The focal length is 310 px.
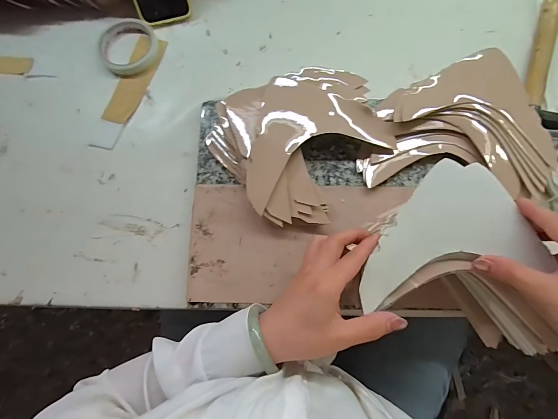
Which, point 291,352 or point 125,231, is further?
point 125,231

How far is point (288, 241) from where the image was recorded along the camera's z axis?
0.379m

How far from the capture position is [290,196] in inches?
14.47

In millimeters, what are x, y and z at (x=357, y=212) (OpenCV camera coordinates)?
(99, 4, 385)

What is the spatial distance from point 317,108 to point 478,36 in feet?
1.000

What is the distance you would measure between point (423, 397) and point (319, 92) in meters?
0.465

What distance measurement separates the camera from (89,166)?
1.409 feet

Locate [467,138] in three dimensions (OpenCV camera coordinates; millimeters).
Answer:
(239, -90, 390)

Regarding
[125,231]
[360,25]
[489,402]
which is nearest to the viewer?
[125,231]

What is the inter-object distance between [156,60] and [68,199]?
245 mm

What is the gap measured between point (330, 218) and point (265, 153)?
0.113 metres

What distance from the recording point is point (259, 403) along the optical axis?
0.236m

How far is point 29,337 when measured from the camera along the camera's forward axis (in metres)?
1.068

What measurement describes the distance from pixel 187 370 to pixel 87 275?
0.688 ft

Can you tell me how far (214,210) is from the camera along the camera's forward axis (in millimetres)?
392

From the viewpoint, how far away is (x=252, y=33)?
0.483m

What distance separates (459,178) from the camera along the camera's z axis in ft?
1.034

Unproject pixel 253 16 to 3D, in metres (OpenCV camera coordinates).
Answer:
(-0.040, -0.308, 0.490)

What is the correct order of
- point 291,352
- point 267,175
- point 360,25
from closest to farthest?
point 291,352 < point 267,175 < point 360,25

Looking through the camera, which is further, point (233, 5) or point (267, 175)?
point (233, 5)

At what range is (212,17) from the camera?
49.0cm

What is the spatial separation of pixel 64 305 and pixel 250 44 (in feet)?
1.496

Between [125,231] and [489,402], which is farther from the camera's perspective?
[489,402]
